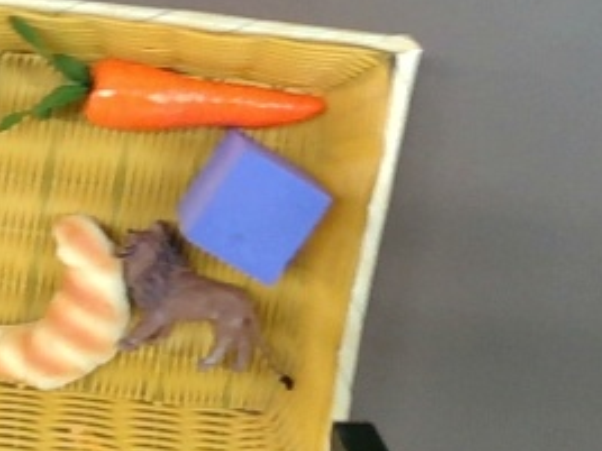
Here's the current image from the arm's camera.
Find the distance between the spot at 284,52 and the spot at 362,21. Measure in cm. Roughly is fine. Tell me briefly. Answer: 8 cm or so.
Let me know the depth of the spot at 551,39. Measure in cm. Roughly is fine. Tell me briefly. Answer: Depth: 56 cm.
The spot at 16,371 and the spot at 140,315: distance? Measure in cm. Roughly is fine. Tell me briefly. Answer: The distance is about 8 cm.
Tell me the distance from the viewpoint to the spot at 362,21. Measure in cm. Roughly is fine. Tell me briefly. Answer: Somewhere near 53 cm.
